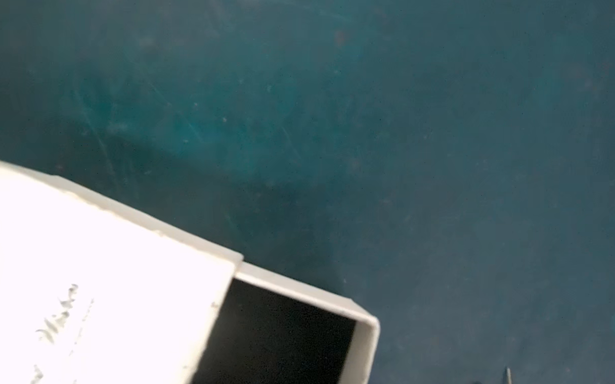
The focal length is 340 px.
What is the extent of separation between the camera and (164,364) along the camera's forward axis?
83 mm

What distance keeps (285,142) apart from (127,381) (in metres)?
0.095

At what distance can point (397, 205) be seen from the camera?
0.469ft

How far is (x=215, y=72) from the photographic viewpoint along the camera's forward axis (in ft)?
0.444

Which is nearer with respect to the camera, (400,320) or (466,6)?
(400,320)

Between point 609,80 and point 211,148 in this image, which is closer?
point 211,148

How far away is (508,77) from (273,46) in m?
0.094

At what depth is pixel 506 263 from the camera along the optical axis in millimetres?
149

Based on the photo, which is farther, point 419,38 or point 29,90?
point 419,38

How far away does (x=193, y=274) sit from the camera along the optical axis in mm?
87

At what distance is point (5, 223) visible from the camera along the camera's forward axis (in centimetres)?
7.9

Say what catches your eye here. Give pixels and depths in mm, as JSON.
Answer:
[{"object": "green mat", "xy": [435, 143], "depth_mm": 150}, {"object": "pulled-out drawer", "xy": [365, 352], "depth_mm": 106}]

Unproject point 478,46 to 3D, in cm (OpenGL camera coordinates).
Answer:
(6.5, 5.2, -15.9)

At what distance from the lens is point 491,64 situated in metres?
0.159

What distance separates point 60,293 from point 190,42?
0.328 ft

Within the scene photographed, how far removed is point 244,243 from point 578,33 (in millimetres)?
155

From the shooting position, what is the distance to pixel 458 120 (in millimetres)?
153

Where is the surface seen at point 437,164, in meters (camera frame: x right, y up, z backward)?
(0.049, 0.009, -0.149)
